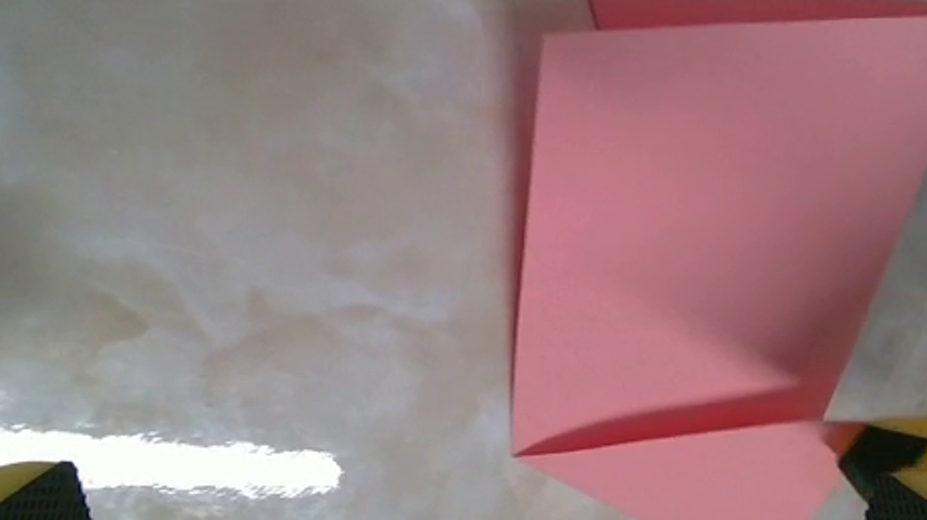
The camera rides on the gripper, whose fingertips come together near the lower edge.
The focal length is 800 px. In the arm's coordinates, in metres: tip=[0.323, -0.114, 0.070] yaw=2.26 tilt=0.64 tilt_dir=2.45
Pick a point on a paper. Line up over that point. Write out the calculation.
Paper: at (734, 146)
Going straight down, the gripper lands at: (282, 326)
Offset right in the image: about 0.091 m
Offset up in the image: about 0.024 m
Image right, in the arm's axes = (cos(yaw), sin(yaw)) = (cos(2.26), sin(2.26)) = (-0.636, 0.772)
Image up, in the arm's axes = (-sin(yaw), cos(yaw)) = (-0.772, -0.636)
Move = offset right * image right + offset up * image up = 0.091 * (-0.636, 0.772) + 0.024 * (-0.772, -0.636) = (-0.076, 0.055) m
New position = tip + move = (0.323, -0.114) + (-0.076, 0.055) = (0.247, -0.059) m
Distance to move = sqrt((-0.076)^2 + 0.055^2) = 0.094 m
Lined up before moving (within 0.02 m)? 0.094 >= 0.02, so no
